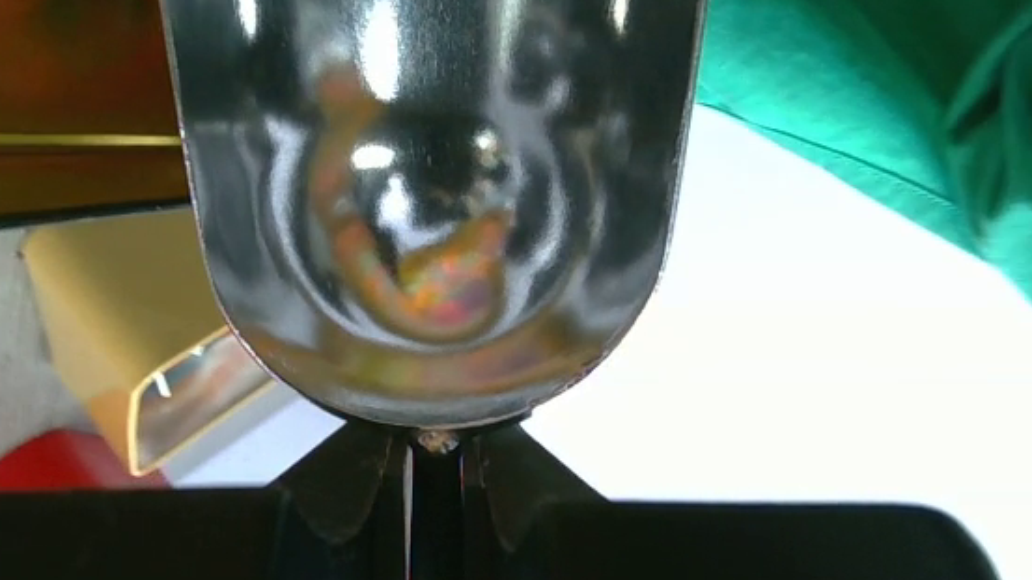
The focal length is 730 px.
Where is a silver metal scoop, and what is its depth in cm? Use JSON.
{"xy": [435, 27], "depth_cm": 7.5}
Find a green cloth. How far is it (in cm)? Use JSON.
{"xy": [874, 40], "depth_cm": 21.1}
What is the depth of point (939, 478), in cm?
51.6
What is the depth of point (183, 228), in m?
0.198
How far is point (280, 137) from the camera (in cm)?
8.1
